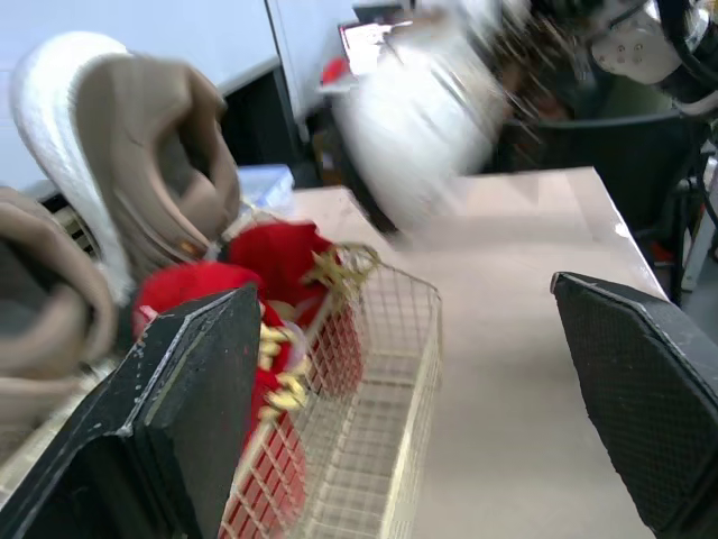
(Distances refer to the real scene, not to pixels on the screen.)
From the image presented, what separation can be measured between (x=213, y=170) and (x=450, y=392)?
25.8 centimetres

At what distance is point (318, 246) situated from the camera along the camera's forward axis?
11.42 inches

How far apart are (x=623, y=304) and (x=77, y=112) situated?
0.28 metres

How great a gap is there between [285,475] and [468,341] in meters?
0.23

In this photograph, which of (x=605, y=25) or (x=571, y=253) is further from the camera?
(x=571, y=253)

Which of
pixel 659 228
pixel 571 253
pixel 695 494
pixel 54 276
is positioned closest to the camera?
pixel 695 494

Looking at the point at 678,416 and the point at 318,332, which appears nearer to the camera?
the point at 678,416

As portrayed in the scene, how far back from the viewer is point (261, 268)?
10.56 inches

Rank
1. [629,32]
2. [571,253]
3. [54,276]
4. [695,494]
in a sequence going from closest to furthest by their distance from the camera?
[695,494], [54,276], [629,32], [571,253]

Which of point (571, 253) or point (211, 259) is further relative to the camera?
point (571, 253)

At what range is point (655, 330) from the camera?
6.7cm

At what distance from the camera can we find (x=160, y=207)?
23.6cm

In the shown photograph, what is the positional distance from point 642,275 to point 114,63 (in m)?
0.49

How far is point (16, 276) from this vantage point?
7.63 inches

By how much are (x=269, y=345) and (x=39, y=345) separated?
97 millimetres

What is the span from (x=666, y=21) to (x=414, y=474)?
334mm

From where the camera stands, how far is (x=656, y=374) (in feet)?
0.21

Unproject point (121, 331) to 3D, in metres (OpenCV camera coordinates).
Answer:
(-0.114, 0.031, 0.205)

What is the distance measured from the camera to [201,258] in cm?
25.2

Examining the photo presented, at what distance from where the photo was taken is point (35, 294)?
0.19 metres

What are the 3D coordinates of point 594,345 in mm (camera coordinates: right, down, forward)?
(44, 15, 84)

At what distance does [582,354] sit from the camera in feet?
0.29

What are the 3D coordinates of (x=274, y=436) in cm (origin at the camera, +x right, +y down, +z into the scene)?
(-4.4, 8.5, 21.9)
